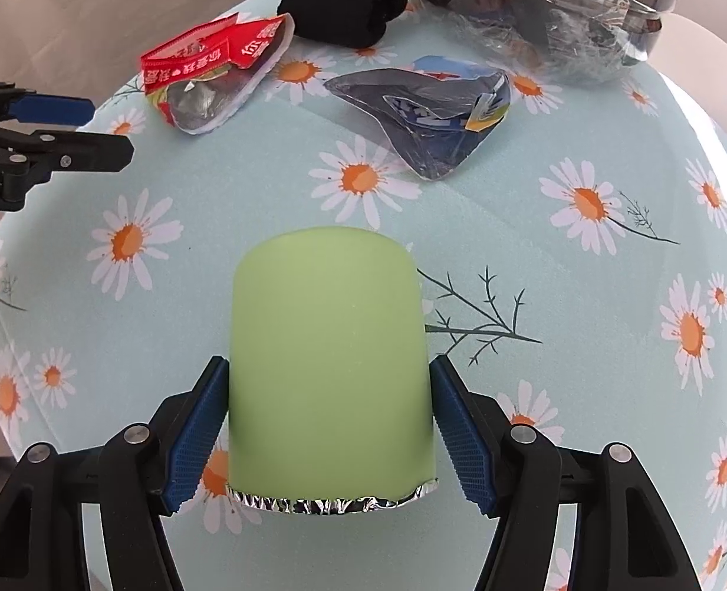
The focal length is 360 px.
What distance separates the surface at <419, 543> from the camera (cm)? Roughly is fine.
Roughly 13 cm.

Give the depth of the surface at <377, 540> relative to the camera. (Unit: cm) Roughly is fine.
13 cm or so.

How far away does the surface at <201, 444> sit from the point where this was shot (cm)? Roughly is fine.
9 cm from the camera.

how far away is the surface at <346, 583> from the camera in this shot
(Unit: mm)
Somewhere near 119 mm.

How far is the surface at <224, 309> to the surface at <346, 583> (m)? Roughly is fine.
Close to 0.14 m.

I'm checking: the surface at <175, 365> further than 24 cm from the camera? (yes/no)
no

